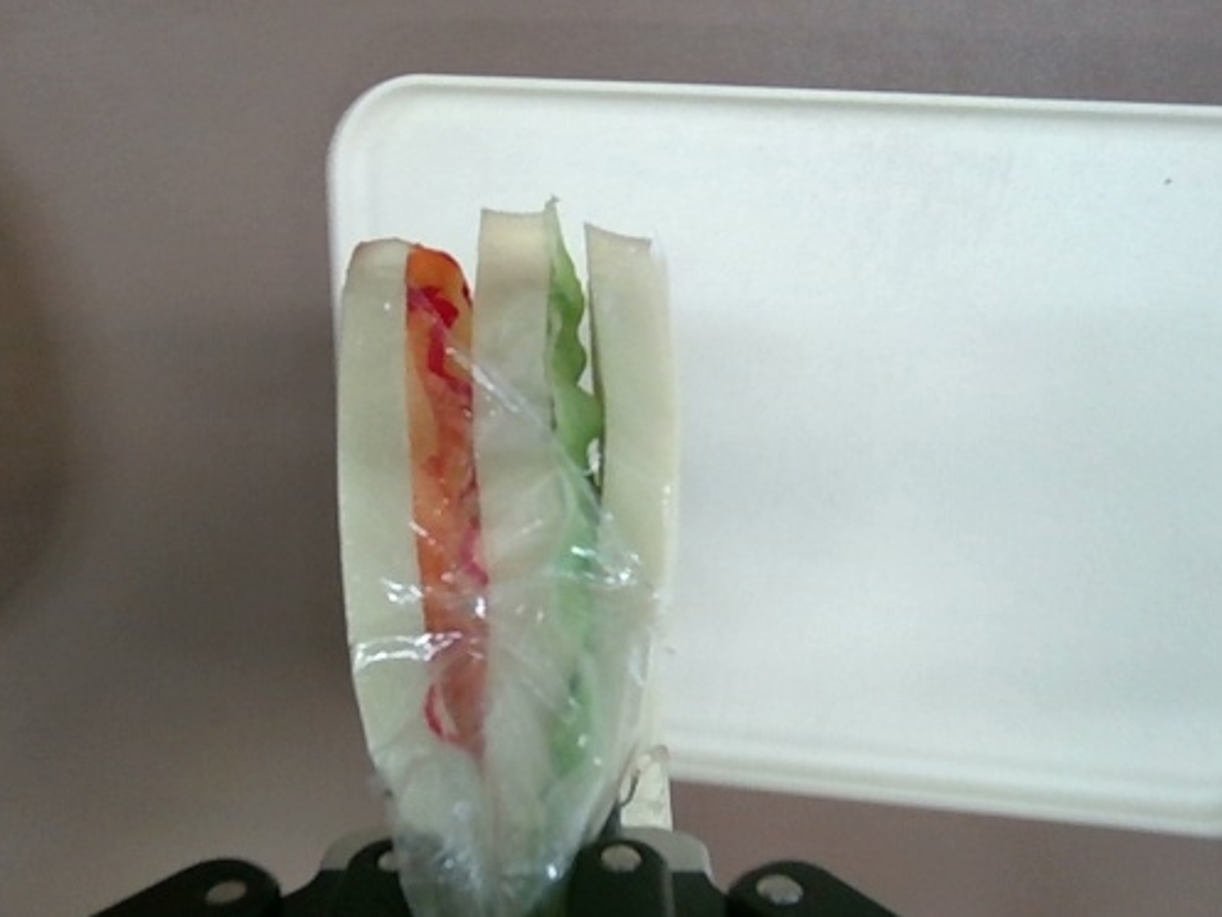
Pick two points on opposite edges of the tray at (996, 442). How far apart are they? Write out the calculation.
Real size ~ 27.3 cm
Edge pixels: (841, 798), (868, 94)
Size in the image = sqrt((868 - 841)**2 + (798 - 94)**2) = 705 px
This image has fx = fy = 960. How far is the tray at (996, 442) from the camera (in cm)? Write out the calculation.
Distance = focal length * real size / size in the image = 960 * 27.3 / 705 = 37.2 cm
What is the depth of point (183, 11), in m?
0.34
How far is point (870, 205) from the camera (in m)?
0.33
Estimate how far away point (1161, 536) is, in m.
0.35
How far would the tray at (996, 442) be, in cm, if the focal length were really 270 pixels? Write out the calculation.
Distance = focal length * real size / size in the image = 270 * 27.3 / 705 = 10.5 cm
